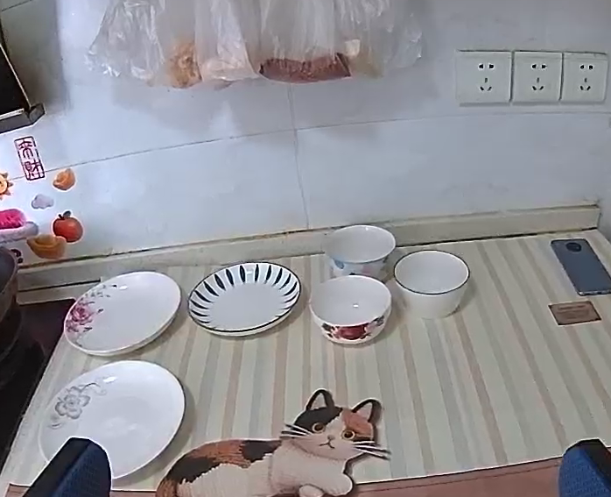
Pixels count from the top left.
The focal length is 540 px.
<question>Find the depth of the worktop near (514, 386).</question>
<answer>I'd say 64.0 cm.</answer>
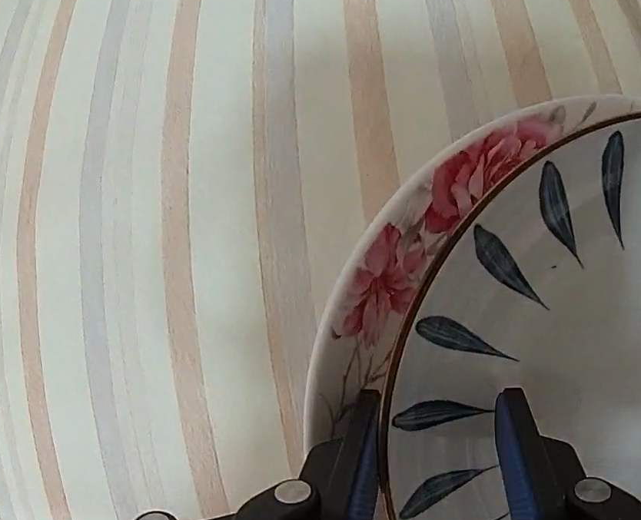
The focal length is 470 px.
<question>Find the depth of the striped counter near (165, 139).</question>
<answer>I'd say 17.9 cm.</answer>
